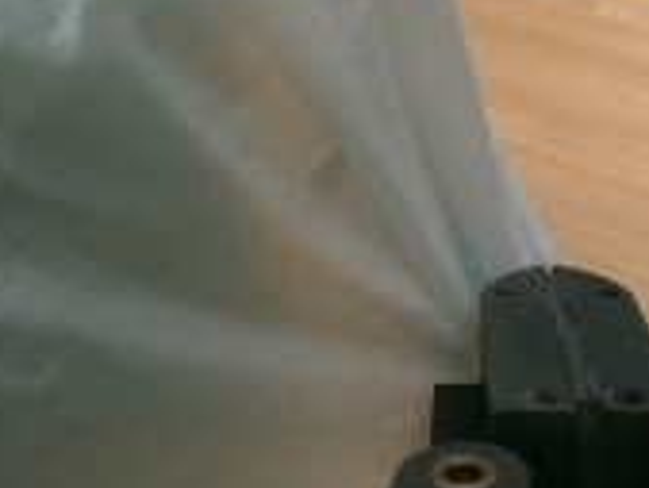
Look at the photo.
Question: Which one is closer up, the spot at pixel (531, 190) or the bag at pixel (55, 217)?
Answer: bag at pixel (55, 217)

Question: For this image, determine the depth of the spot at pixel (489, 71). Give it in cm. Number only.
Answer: 40.2

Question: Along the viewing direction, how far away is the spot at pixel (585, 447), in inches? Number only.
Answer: 3.1

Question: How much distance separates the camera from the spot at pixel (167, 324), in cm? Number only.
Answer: 14.5

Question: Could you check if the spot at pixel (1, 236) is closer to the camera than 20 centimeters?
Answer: yes

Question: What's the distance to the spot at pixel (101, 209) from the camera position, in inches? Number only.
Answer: 5.6

